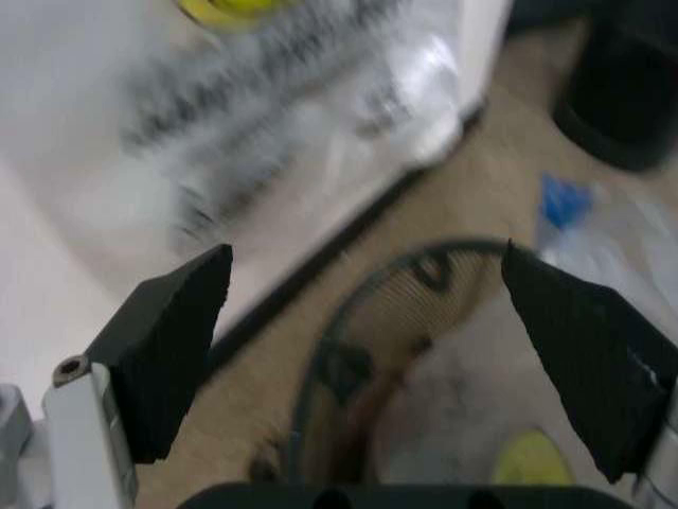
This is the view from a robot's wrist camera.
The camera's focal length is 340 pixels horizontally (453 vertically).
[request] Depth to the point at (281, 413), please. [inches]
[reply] Estimated at 16.7 in.
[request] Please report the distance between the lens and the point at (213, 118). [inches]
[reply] Approximately 9.0 in.
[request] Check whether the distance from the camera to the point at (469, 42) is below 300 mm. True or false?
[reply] false
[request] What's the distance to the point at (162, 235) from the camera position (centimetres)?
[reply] Roughly 23.9 cm.
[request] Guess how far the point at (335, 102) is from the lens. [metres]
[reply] About 0.298 m.
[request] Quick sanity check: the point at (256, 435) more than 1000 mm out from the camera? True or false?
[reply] false
